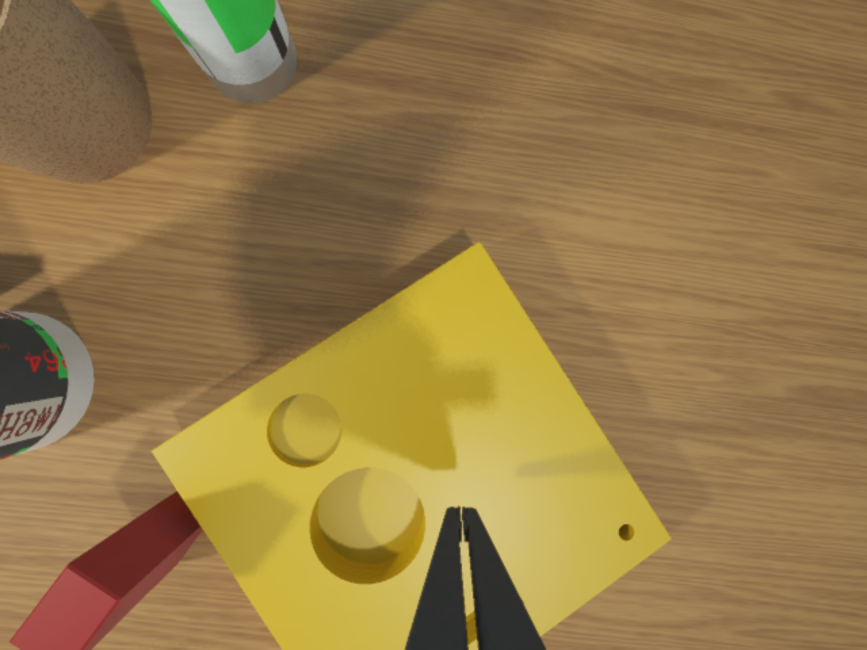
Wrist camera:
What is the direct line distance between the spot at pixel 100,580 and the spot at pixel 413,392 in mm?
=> 126 mm.
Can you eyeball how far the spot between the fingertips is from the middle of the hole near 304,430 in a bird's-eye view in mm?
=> 72 mm.
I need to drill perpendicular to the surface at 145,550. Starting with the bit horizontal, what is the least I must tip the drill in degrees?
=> 0°.
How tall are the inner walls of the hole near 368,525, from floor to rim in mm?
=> 17 mm.
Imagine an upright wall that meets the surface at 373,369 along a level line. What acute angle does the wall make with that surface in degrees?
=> 90°.
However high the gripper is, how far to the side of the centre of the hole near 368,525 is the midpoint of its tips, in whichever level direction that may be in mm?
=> 41 mm.
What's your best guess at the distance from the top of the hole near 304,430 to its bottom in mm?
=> 5 mm.
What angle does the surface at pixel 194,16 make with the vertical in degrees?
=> 0°.
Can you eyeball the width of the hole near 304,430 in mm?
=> 33 mm.
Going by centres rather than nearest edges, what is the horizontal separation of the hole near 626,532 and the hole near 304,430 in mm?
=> 157 mm.
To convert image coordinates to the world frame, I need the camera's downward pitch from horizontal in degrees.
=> 85°.
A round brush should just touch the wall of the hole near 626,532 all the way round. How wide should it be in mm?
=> 8 mm.
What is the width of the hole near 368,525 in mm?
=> 52 mm.
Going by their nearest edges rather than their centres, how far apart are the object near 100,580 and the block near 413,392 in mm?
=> 7 mm.
